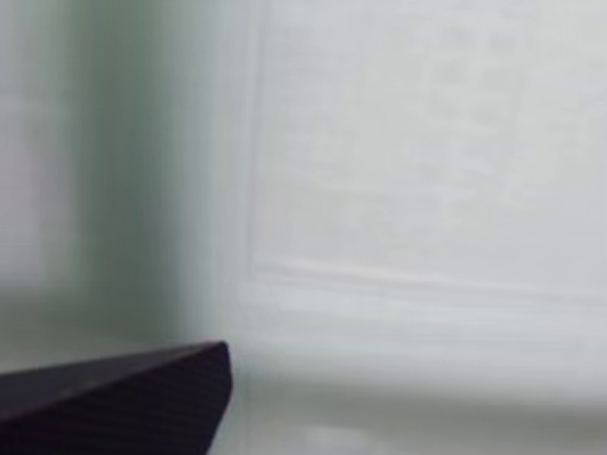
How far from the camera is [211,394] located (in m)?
0.103

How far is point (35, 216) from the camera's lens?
47.2 cm

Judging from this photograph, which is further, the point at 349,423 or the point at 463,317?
the point at 349,423

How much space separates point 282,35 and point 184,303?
0.713ft

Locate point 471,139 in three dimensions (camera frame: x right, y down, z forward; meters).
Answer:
(0.105, -0.055, 0.407)

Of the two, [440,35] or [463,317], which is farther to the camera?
[463,317]

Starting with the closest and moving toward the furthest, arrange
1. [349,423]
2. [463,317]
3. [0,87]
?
1. [0,87]
2. [463,317]
3. [349,423]

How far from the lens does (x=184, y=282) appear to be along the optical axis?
1.595 ft

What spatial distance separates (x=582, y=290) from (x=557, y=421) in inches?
5.46

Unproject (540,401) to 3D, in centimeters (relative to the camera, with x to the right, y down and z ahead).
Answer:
(19.2, 14.7, 51.2)

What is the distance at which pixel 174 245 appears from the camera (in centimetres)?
47.2

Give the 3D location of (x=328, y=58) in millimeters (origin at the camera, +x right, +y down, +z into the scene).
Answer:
(14, -101, 392)

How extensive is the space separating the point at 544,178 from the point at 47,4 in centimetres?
34.5

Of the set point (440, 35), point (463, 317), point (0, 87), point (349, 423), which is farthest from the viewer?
point (349, 423)

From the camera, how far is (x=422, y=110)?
0.402m

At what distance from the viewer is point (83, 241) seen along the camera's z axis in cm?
47.8

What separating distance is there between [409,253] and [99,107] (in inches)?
9.19

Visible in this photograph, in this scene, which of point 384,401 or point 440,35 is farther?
point 384,401

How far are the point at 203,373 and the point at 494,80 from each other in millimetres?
334

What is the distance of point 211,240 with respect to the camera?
0.466 meters

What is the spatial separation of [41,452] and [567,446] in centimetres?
56.4

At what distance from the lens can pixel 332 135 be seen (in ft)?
1.370

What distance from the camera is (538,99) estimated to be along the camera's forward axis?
1.275 feet
